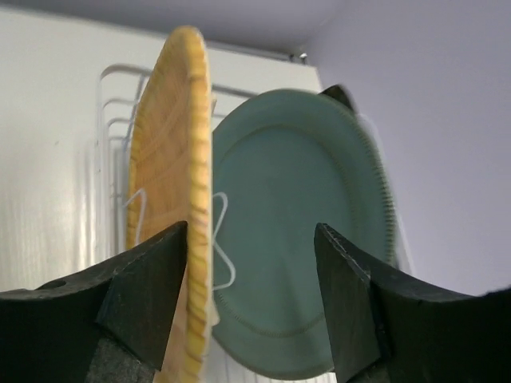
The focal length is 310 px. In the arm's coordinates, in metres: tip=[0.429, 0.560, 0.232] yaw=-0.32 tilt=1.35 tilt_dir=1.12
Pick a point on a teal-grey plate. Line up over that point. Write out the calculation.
Teal-grey plate: at (298, 239)
Where the gripper would land: (153, 283)
Error right in the image: about 0.070 m
Error up in the image: about 0.019 m
Image right, in the arm's axes = (cos(yaw), sin(yaw)) = (cos(-0.32), sin(-0.32)) = (0.949, -0.315)
Image up, in the arm's axes = (-sin(yaw), cos(yaw)) = (0.315, 0.949)
Move = error right * image right + error up * image up = 0.070 * (0.949, -0.315) + 0.019 * (0.315, 0.949) = (0.072, -0.004) m
Target = tip + move = (0.429, 0.560) + (0.072, -0.004) = (0.501, 0.556) m
Distance to move = sqrt(0.072^2 + (-0.004)^2) = 0.072 m
Already lined up (within 0.02 m)? 0.072 >= 0.02, so no
